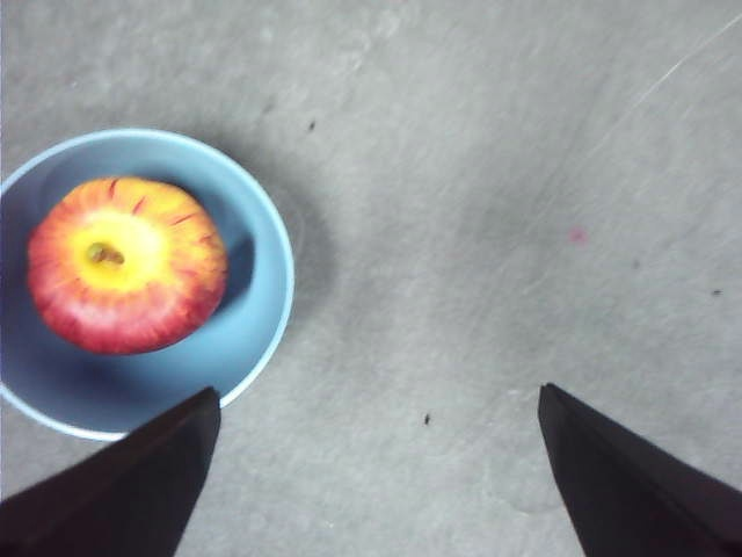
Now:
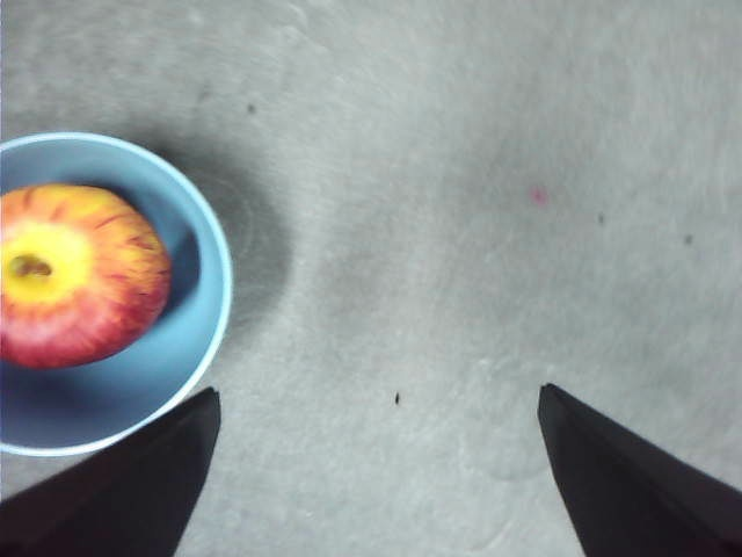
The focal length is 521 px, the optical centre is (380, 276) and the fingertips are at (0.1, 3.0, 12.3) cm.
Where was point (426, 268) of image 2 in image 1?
[465, 295]
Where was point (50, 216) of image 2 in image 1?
[132, 208]
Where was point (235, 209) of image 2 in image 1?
[290, 219]
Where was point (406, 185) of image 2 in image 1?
[452, 212]
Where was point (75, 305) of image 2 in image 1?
[147, 296]
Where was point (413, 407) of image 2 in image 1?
[441, 430]
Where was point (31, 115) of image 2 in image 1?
[103, 110]
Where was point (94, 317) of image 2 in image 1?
[162, 308]
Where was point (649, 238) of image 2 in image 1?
[680, 287]
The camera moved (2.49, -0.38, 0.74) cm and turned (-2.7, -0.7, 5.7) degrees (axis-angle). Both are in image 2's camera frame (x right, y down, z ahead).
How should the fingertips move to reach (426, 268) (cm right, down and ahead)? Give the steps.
Same point in image 1: (465, 295)
Lens distortion: small
With the camera's turn undone = (465, 295) rotated by (2.7, 0.7, -5.7) degrees = (472, 262)
Parallax in x = 472 - 426 = 46 px
Pixels from centre = 472 - 380 = 92 px
Depth = (focal length · move right - pixels from centre · move ahead) / parallax = (521 · 2.49 - 92 · 0.74) / 46 = (1297.29 - 68.08) / 46 = 1229.21 / 46 = 26.7 cm
Right of the camera = (x - centre x) · depth / focal length = (426 - 380) · 26.7 / 521 = 2.4 cm
Down from the camera = (y - centre y) · depth / focal length = (268 - 276) · 26.7 / 521 = -0.4 cm
Offset = (right, down, depth) - fingertips = (2.4, -0.4, 26.7) - (0.1, 3.0, 12.3) = (2.3, -3.4, 14.4) cm
Would closing now pinch that exact spot? no
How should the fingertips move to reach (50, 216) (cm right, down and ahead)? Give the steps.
Same point in image 1: (132, 208)
Lens distortion: small
With the camera's turn undone = (132, 208) rotated by (2.7, 0.7, -5.7) degrees = (132, 208)
Parallax in x = 132 - 50 = 82 px
Pixels from centre = 132 - 380 = -248 px
Depth = (focal length · move right - pixels from centre · move ahead) / parallax = (521 · 2.49 - (-248) · 0.74) / 82 = (1297.29 - (-183.52)) / 82 = 1480.81 / 82 = 18.1 cm
Right of the camera = (x - centre x) · depth / focal length = (50 - 380) · 18.1 / 521 = -11.5 cm
Down from the camera = (y - centre y) · depth / focal length = (216 - 276) · 18.1 / 521 = -2.1 cm
Offset = (right, down, depth) - fingertips = (-11.5, -2.1, 18.1) - (0.1, 3.0, 12.3) = (-11.6, -5.1, 5.8) cm
Would closing now pinch that exact spot? no
